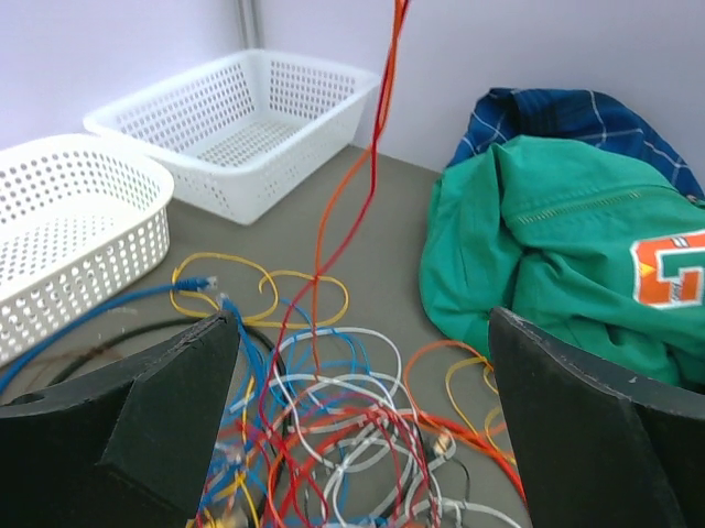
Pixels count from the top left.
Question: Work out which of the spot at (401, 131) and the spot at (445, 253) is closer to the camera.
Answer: Between the spot at (445, 253) and the spot at (401, 131), the nearer to the camera turns out to be the spot at (445, 253).

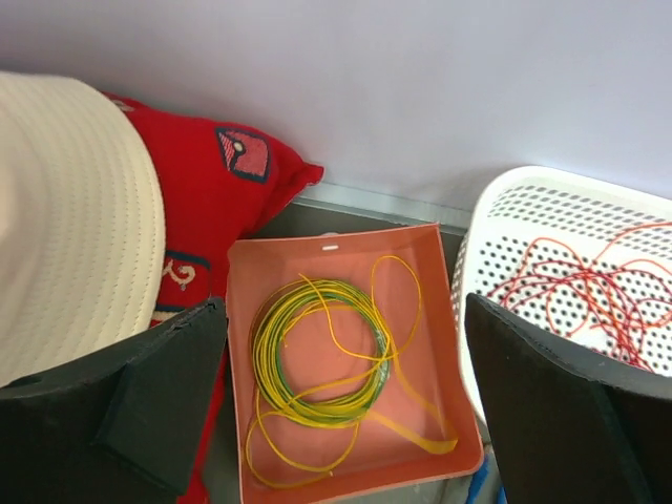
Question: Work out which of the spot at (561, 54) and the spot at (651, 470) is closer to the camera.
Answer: Between the spot at (651, 470) and the spot at (561, 54), the nearer to the camera turns out to be the spot at (651, 470).

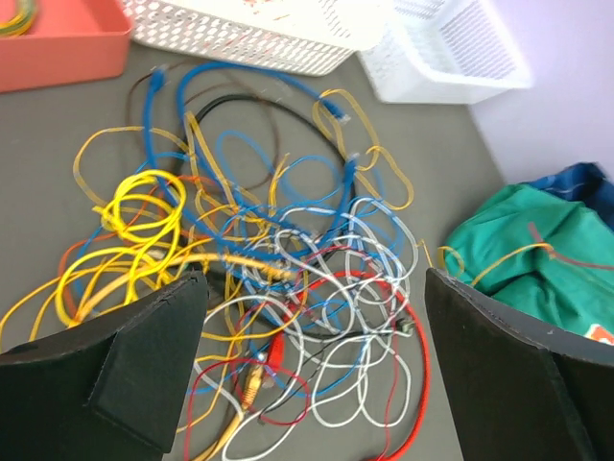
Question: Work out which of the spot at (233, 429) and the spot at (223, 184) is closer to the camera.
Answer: Between the spot at (223, 184) and the spot at (233, 429), the nearer to the camera turns out to be the spot at (233, 429).

